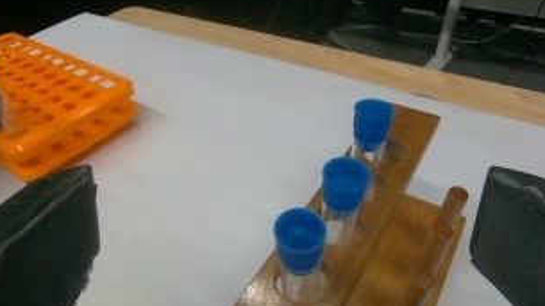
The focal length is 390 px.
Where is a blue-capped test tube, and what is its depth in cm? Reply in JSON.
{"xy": [299, 226], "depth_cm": 12.5}
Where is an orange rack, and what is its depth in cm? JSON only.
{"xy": [70, 99], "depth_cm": 34.7}
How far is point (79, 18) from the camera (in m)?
0.63
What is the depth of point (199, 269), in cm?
25.8
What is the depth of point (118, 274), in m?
0.26
